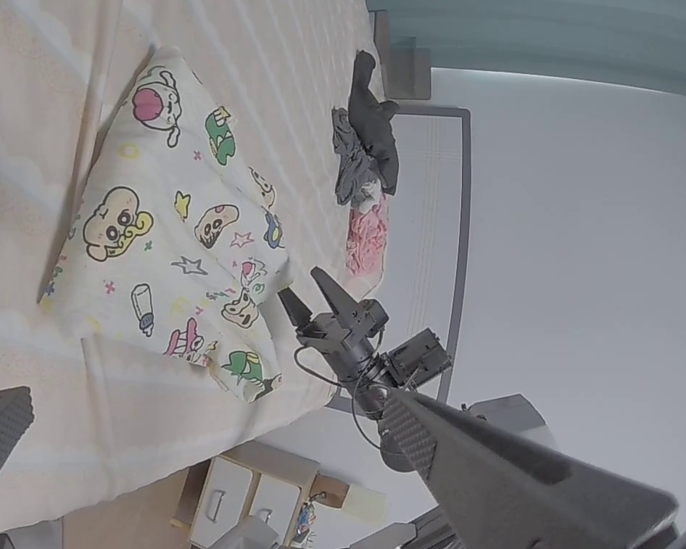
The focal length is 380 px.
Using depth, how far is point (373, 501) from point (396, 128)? Approximately 6 feet.
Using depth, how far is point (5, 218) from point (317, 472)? Approximately 5 feet.
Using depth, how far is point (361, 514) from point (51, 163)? Approximately 6 feet.
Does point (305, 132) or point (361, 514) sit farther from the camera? Point (361, 514).
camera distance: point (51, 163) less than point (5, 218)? No.
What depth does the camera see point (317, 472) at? Approximately 5 feet.
